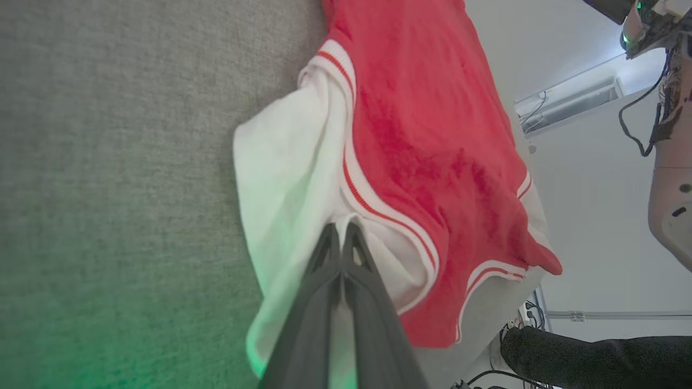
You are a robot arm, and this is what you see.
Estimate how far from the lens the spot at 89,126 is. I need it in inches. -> 2.7 inches, roughly.
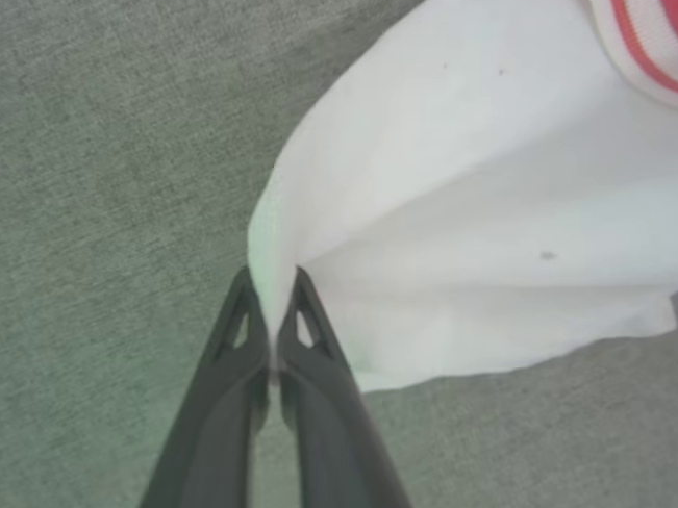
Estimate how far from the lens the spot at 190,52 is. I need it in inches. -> 5.5 inches, roughly.
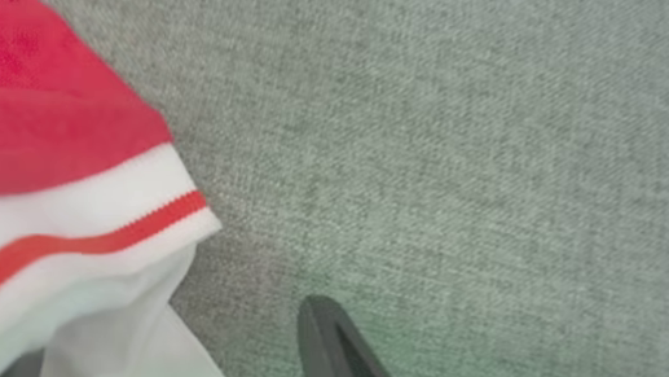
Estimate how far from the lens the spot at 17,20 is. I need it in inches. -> 4.0 inches, roughly.
